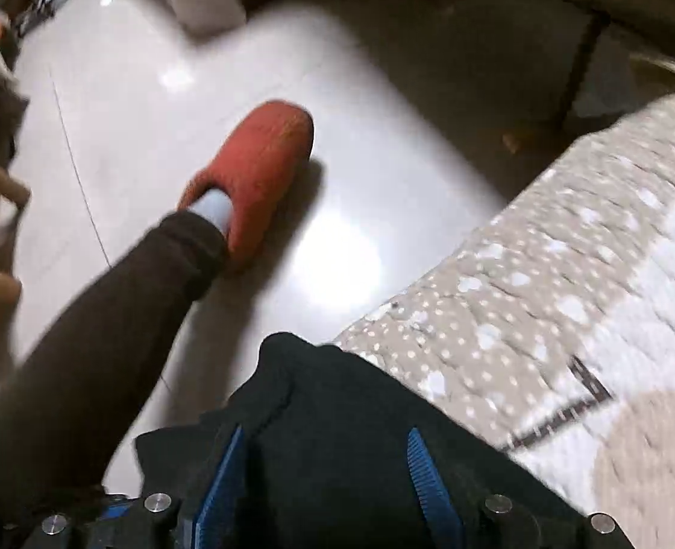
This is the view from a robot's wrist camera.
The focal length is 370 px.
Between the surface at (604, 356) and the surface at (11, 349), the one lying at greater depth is the surface at (11, 349).
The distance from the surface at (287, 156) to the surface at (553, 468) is 17.2 in.
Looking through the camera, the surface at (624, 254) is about 4.9 in away.
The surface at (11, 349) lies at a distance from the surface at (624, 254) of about 34.6 in.
